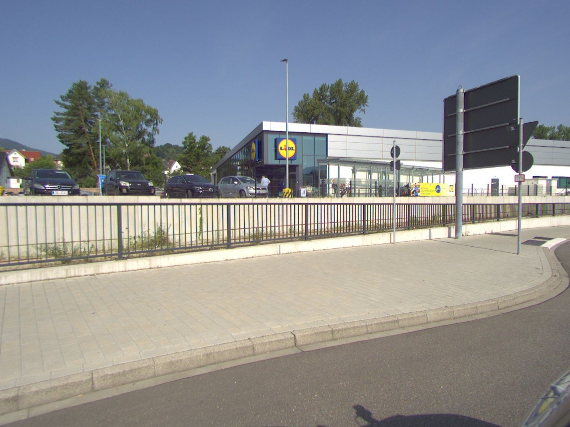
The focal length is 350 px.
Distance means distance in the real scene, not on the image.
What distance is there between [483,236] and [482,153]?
321cm

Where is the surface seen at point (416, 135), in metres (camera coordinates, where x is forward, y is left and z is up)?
(37.90, -13.99, 7.99)

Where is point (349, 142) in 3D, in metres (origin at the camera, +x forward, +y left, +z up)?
(35.40, -6.44, 6.85)

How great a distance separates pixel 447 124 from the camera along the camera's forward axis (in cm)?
1459

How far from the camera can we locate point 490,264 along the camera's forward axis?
8409mm

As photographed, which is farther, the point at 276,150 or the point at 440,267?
the point at 276,150

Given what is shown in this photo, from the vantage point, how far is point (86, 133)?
71.6m

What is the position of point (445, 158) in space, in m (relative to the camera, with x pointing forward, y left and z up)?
(14.67, -6.59, 2.16)

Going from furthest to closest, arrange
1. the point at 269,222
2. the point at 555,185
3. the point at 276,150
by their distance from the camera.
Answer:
the point at 555,185 → the point at 276,150 → the point at 269,222

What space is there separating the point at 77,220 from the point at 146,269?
356 inches

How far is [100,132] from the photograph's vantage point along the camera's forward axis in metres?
67.5

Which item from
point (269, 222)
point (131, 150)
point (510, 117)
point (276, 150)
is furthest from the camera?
point (131, 150)

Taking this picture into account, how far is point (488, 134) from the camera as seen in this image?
12.9 meters

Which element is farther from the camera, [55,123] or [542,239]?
[55,123]

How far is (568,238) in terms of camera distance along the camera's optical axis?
1495 cm

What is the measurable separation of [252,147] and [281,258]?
27238mm

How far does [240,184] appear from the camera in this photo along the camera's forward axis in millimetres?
21528

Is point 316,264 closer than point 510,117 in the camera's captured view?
Yes

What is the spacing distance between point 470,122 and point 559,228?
913 cm

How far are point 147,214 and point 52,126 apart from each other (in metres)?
61.7

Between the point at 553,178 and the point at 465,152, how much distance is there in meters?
35.4

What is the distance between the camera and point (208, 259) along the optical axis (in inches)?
313

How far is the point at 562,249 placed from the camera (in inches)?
462
